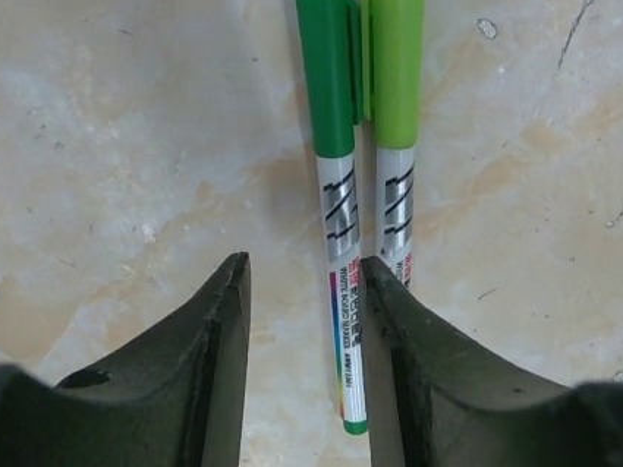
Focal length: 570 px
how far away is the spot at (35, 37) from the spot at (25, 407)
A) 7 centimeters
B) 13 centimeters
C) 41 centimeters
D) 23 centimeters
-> B) 13 centimeters
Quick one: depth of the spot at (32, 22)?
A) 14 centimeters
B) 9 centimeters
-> A) 14 centimeters
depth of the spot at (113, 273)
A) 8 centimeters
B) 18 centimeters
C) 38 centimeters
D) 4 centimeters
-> B) 18 centimeters
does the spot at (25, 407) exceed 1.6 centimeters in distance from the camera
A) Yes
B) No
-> A) Yes
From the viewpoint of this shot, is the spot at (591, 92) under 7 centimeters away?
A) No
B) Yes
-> A) No
